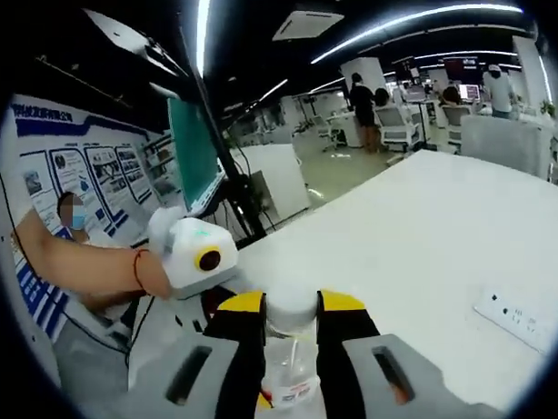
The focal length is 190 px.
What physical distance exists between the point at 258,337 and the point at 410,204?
464mm

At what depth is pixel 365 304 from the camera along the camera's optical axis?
0.23 meters

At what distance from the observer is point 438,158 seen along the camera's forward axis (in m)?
0.53

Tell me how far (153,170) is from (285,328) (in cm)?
454.4

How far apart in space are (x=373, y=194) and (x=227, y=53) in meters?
3.75

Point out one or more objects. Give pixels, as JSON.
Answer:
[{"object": "white power strip", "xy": [523, 321]}]

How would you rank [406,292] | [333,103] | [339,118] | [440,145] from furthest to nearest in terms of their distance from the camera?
[333,103] → [339,118] → [440,145] → [406,292]

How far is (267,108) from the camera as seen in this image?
4457 millimetres

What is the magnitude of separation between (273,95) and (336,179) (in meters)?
3.20

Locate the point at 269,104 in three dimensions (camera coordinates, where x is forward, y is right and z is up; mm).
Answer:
(4419, -269, 2692)

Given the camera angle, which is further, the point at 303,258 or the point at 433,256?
the point at 303,258

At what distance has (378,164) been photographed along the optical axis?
8.516 ft

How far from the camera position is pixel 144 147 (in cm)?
336.8

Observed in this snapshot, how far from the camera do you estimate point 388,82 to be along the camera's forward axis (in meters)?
3.23

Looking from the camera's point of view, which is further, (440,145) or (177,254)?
(440,145)

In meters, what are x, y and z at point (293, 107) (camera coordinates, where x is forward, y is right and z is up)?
(4.466, 0.344, 2.640)

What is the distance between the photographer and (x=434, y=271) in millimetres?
216

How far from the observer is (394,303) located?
0.692 feet
